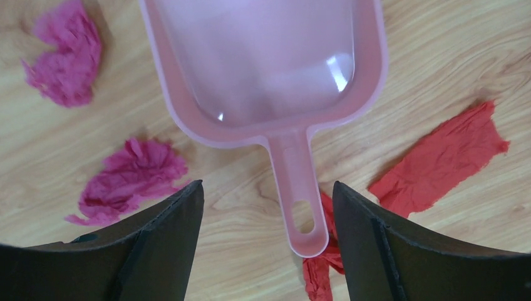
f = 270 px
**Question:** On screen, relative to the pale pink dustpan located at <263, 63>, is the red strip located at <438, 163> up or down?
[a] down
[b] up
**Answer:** a

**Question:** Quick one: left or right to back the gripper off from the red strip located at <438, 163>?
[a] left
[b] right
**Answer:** a

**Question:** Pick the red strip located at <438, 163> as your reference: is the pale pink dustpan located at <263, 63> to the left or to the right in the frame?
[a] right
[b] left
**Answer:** b

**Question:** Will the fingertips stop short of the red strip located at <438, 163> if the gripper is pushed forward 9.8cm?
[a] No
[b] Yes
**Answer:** a

